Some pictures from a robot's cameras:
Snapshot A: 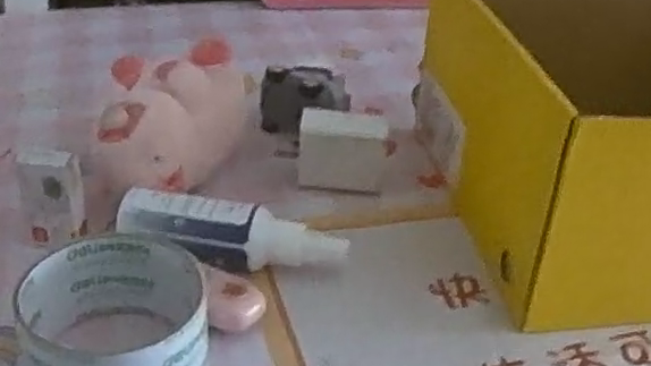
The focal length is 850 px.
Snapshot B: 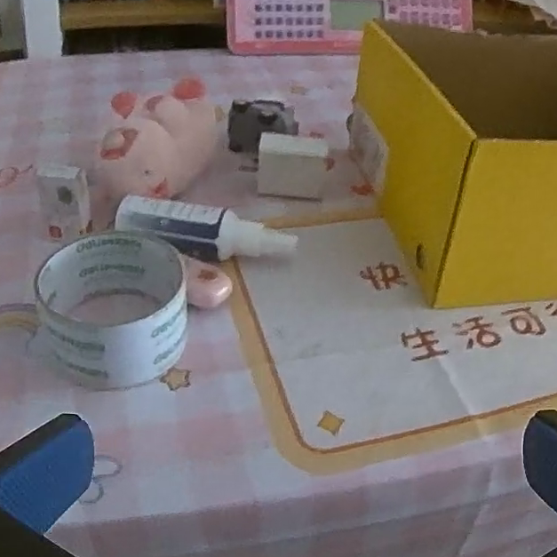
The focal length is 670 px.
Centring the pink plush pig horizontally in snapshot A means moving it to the right.
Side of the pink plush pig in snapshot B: left.
